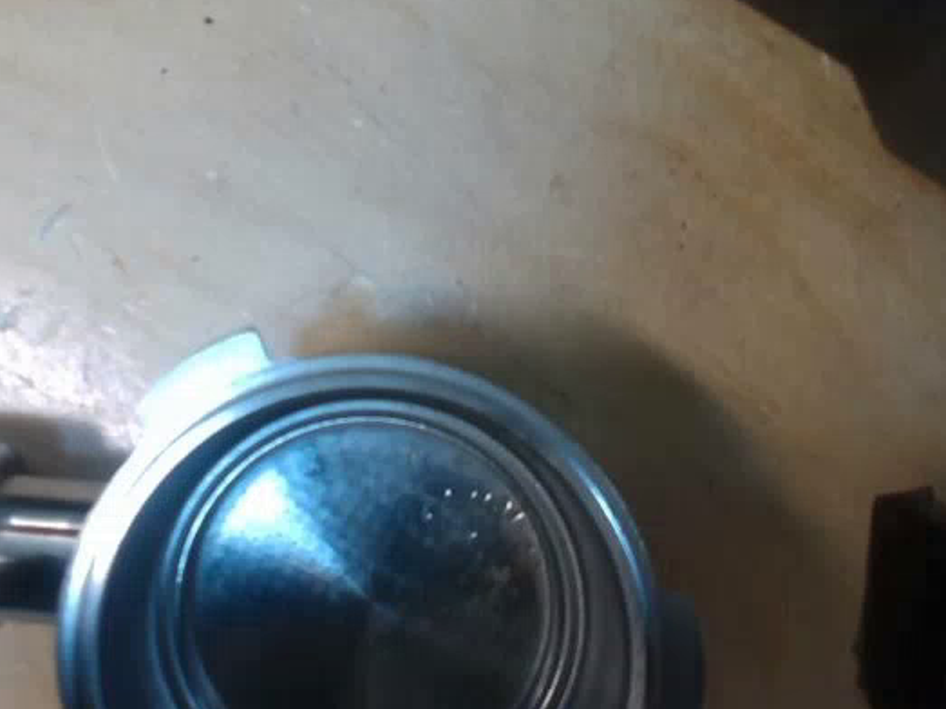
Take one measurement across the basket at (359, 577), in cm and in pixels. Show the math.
Real span ≈ 5.2 cm
Opposite edges: (71, 555), (644, 555)
Span in pixels = 644 - 71 = 573 px
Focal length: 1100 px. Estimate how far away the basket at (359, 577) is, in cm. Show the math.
Distance = focal length * real span / span in pixels = 1100 * 5.2 / 573 = 10.0 cm
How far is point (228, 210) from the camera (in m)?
0.142
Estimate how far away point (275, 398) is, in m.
0.096
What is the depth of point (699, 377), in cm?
13.8
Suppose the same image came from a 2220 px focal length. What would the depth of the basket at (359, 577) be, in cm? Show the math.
Distance = focal length * real span / span in pixels = 2220 * 5.2 / 573 = 20.1 cm
